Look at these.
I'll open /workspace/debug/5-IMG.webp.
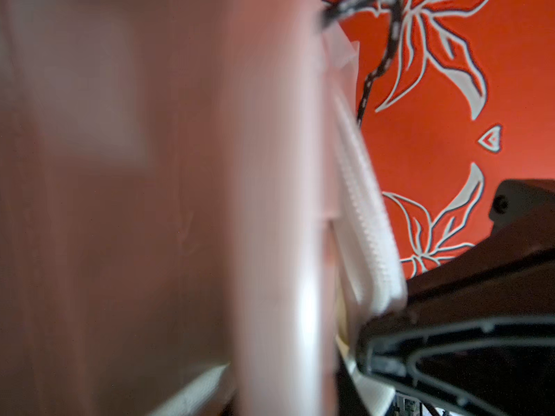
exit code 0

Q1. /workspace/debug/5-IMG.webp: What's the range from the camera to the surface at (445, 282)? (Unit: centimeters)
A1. 6.4

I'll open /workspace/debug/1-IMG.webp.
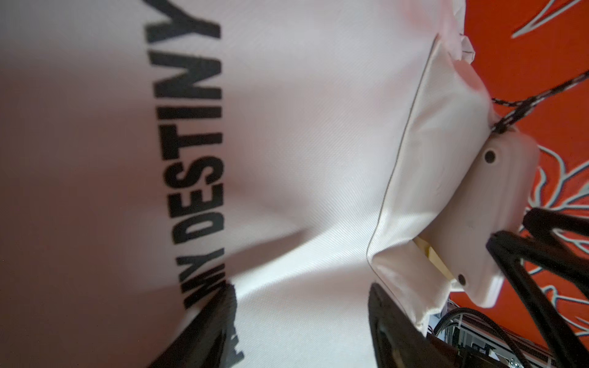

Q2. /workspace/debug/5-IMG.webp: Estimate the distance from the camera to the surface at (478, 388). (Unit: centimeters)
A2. 6.5

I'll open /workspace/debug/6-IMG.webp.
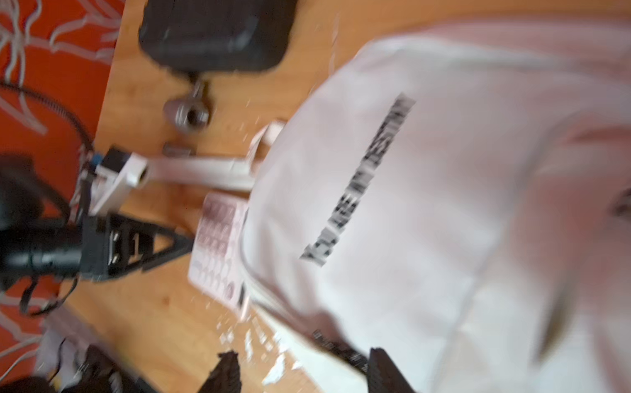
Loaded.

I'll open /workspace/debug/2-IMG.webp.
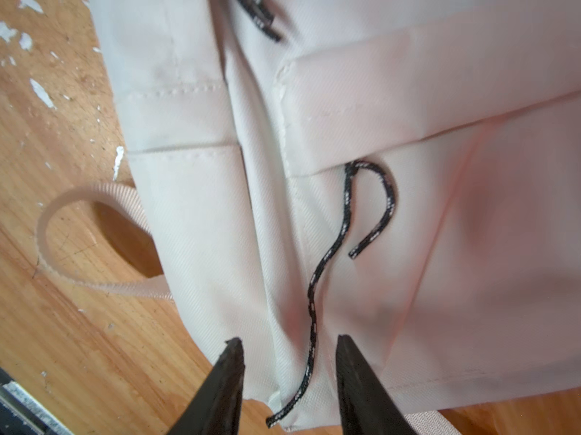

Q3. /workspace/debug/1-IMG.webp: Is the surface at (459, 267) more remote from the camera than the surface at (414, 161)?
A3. yes

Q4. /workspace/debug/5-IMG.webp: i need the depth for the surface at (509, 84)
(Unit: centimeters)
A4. 34.9

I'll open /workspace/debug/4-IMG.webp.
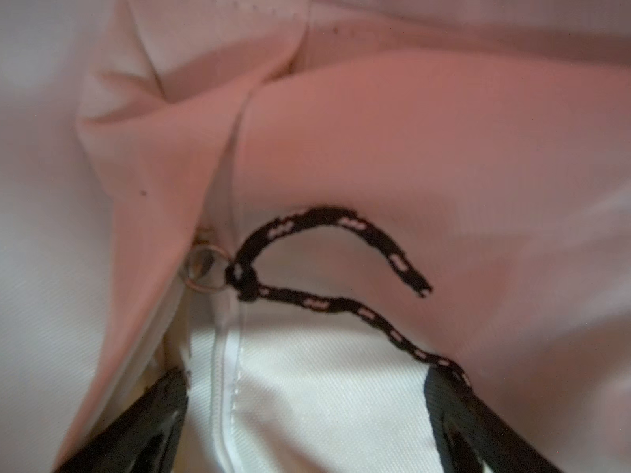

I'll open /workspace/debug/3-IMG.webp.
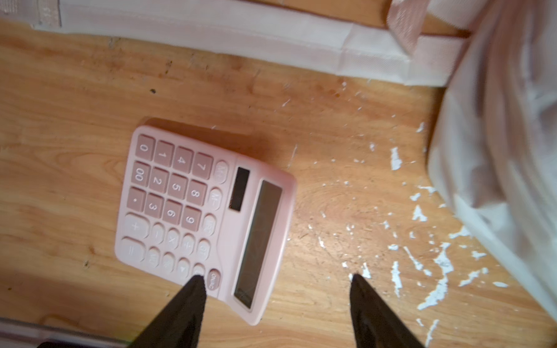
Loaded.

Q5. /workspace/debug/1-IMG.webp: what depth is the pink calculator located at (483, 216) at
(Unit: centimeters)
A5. 15.5

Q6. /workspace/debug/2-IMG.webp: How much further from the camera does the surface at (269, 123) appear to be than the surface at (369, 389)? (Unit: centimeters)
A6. 2.7

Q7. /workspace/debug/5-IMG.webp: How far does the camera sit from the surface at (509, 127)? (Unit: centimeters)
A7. 36.5

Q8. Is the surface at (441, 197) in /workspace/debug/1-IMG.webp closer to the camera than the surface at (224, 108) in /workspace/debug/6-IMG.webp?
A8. yes

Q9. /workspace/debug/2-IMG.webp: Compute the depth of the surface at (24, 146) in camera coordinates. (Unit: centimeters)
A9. 13.2

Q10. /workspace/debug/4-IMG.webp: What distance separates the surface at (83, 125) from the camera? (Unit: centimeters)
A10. 8.2

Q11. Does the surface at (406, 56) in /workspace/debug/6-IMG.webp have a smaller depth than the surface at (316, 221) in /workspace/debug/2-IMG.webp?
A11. no

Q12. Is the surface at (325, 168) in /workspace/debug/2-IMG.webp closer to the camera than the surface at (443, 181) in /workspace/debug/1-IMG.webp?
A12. yes

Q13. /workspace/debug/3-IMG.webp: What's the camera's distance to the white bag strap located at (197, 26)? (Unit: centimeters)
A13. 17.0

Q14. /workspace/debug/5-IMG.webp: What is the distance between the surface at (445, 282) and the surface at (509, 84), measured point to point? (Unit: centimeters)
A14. 48.5

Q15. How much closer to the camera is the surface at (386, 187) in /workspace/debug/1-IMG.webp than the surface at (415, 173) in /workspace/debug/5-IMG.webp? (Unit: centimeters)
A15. 32.3

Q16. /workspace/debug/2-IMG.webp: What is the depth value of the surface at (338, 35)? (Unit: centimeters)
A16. 8.6

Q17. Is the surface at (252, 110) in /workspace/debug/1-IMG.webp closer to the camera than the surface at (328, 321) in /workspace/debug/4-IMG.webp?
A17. yes

